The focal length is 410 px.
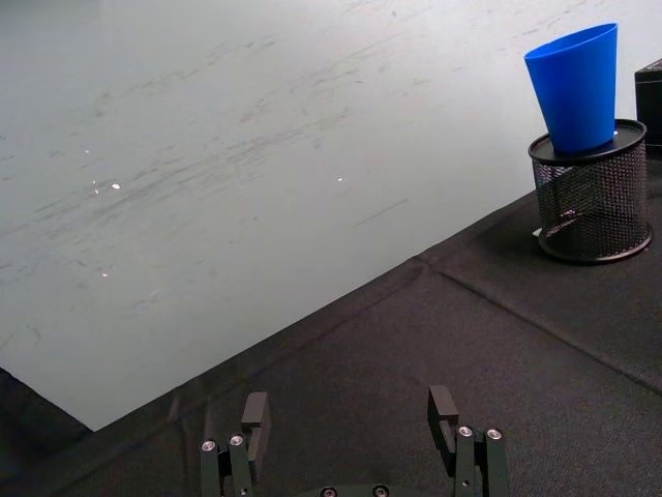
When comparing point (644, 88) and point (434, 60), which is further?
point (434, 60)

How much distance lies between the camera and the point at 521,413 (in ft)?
0.829

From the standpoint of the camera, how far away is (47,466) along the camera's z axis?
0.383 metres

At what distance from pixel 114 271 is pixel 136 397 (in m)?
0.237

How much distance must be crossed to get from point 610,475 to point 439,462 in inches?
3.47

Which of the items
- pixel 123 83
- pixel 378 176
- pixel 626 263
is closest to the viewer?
pixel 626 263

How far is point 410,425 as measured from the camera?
0.277 m

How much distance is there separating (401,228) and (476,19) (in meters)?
0.379

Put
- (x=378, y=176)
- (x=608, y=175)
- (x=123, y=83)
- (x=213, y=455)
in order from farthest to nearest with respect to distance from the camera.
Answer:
(x=378, y=176), (x=123, y=83), (x=608, y=175), (x=213, y=455)

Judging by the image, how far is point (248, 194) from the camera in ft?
2.172

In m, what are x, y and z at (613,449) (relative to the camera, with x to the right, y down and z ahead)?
(0.150, 0.111, 0.215)

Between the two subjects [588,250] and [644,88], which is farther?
[644,88]

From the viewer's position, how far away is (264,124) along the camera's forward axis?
0.636 metres

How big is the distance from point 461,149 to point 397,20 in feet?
0.828

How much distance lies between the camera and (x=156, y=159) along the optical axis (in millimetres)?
605

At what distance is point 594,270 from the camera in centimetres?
33.8

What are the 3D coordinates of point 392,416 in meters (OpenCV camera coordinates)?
(0.043, 0.124, 0.288)

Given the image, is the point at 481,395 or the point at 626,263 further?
the point at 626,263

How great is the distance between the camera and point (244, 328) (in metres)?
0.734

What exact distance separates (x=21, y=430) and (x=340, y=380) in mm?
513

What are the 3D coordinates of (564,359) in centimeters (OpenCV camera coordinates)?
(15.7, 8.0, 27.4)

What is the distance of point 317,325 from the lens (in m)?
0.423

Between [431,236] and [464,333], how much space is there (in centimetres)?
47.8
